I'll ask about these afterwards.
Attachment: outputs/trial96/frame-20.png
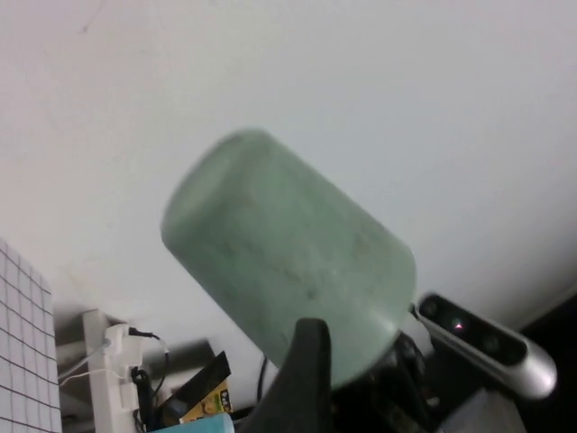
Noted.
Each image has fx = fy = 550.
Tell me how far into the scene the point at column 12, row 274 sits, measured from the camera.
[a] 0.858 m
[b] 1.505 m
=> a
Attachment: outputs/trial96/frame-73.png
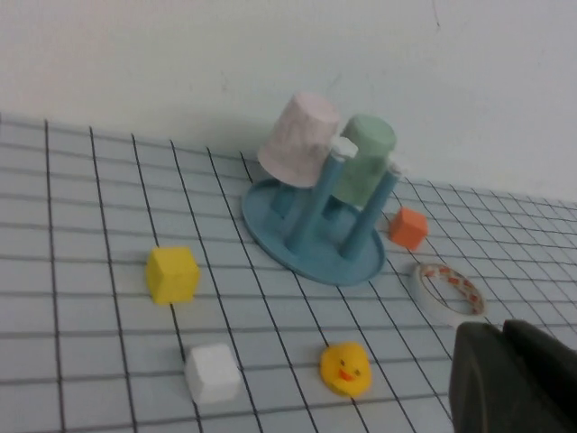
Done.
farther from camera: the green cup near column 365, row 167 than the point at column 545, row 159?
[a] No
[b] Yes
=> a
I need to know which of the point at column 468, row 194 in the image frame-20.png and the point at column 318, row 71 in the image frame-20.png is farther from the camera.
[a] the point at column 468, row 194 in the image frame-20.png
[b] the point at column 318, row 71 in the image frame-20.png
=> a
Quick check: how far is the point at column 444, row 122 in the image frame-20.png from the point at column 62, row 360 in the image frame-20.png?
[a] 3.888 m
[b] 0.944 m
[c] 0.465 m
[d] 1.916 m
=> b
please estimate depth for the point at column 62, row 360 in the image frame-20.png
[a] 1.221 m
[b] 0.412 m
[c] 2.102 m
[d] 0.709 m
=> a
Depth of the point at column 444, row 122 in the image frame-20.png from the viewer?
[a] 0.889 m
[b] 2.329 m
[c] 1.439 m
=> a
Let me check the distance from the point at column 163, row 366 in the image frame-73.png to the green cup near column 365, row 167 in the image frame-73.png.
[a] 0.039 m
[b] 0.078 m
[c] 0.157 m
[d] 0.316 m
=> d
